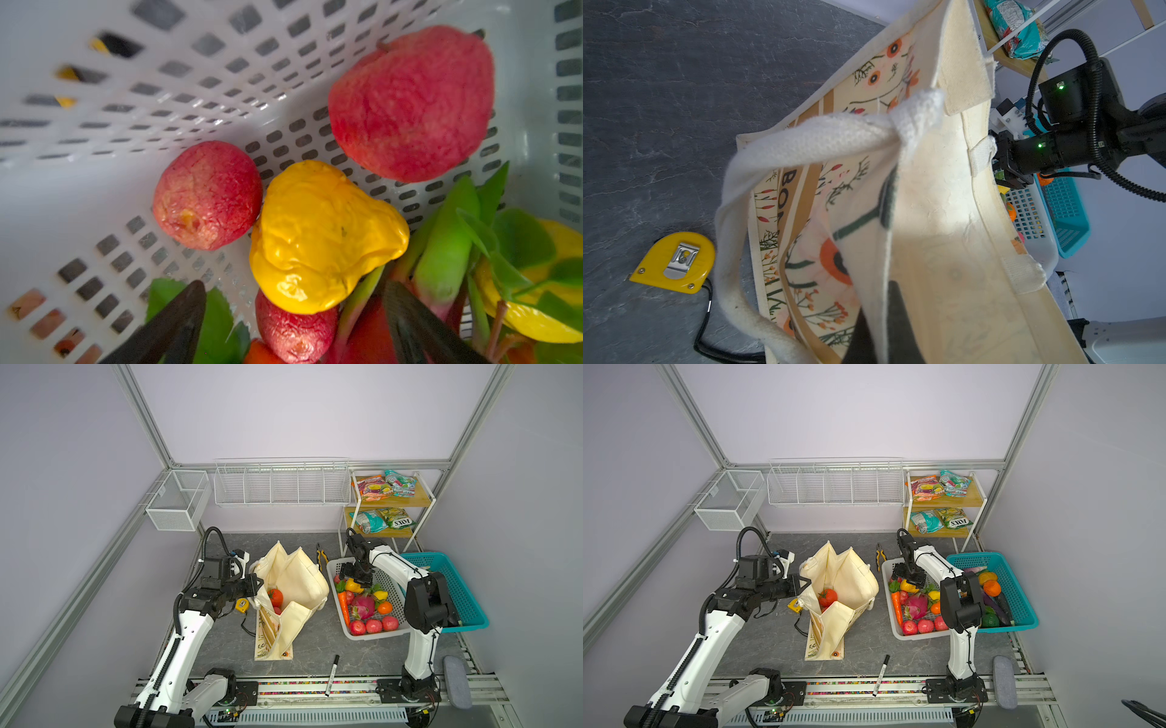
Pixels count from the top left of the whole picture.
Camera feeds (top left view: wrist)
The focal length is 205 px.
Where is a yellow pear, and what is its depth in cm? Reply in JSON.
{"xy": [322, 236], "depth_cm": 8.2}
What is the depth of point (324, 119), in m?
0.120
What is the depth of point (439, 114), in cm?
6.2
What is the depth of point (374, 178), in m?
0.129
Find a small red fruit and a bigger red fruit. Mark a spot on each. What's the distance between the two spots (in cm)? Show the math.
Small red fruit: at (208, 195), depth ≈ 9.5 cm
Bigger red fruit: at (410, 104), depth ≈ 6.3 cm
Offset across the image ≈ 8.1 cm
Depth offset = 9.5 − 6.3 = 3.2 cm
Straight-line distance = √(offset across the image² + depth offset²) = √(8.1² + 3.2²) = 8.7 cm
